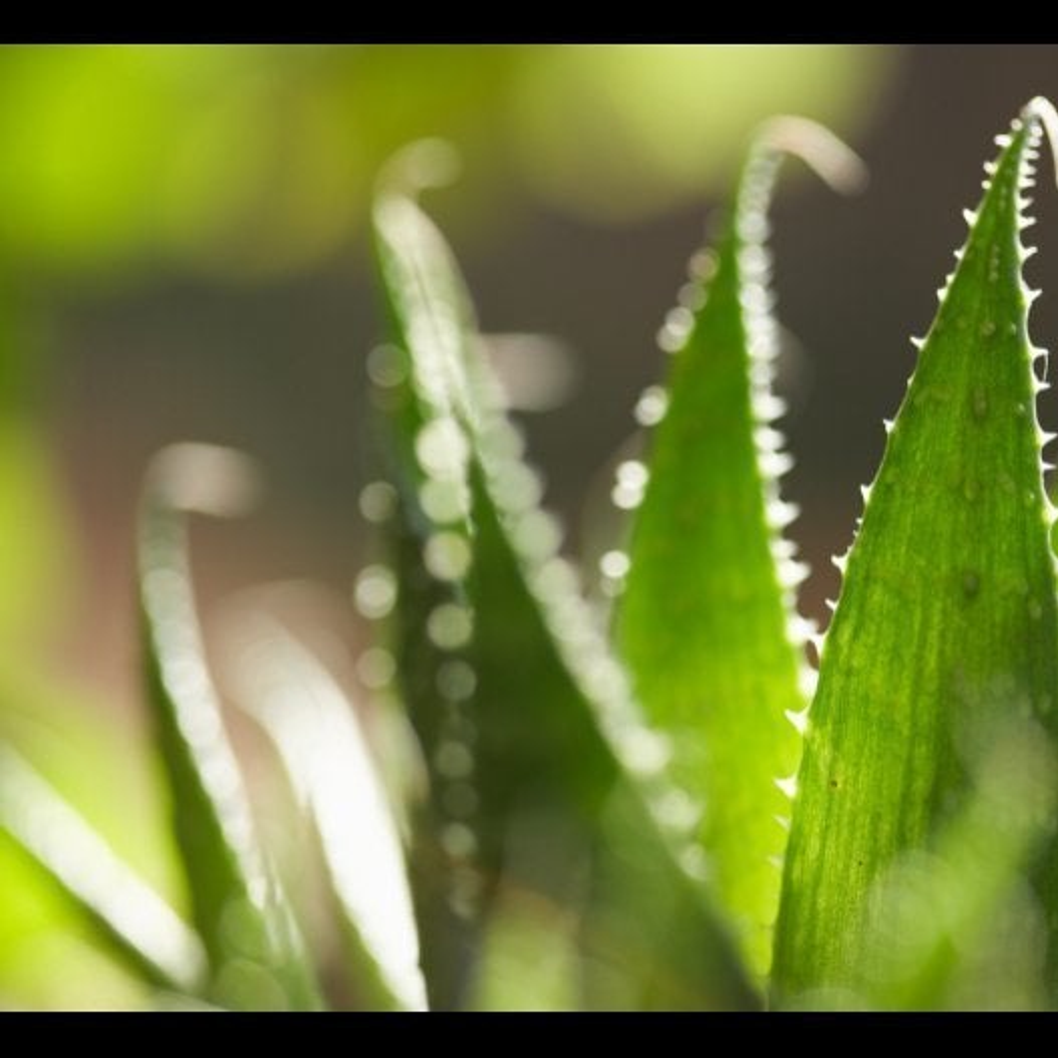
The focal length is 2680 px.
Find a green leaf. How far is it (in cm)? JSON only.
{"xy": [942, 621], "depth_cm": 12.3}
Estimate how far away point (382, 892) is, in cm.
16.7
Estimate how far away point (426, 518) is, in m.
0.150
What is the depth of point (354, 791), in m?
0.176
